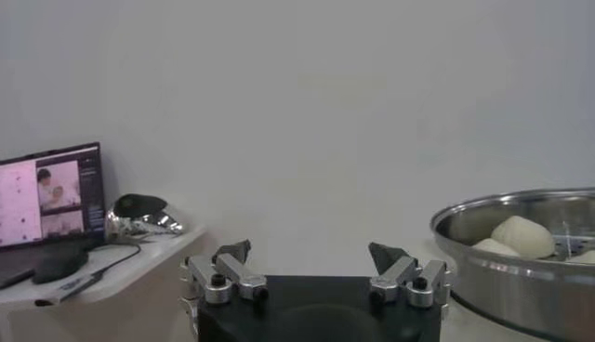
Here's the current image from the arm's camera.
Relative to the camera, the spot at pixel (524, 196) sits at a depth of 18.6 inches.
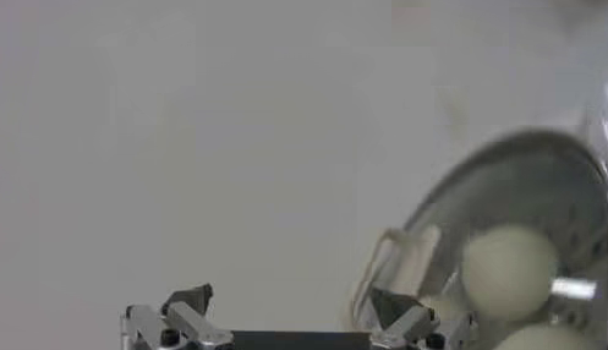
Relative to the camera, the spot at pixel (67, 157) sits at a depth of 18.0 inches.
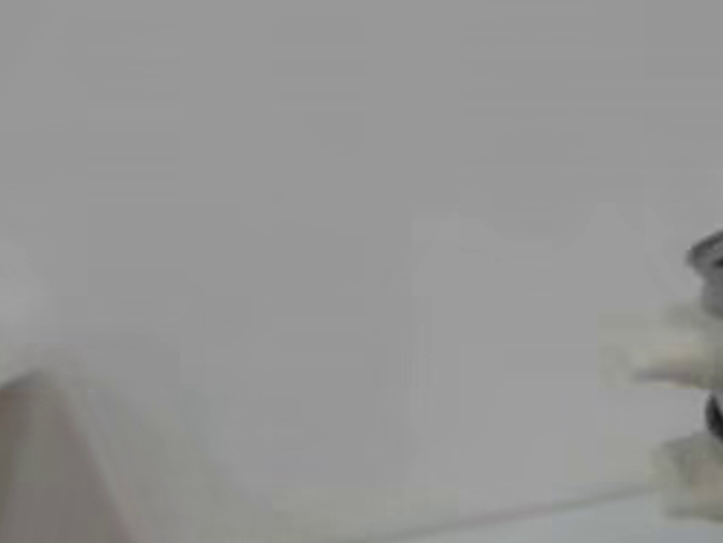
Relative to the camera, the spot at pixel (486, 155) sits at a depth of 28.6 inches.
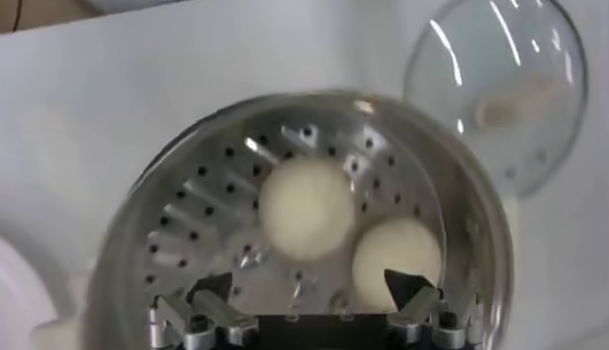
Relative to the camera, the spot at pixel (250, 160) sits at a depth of 11.4 inches.
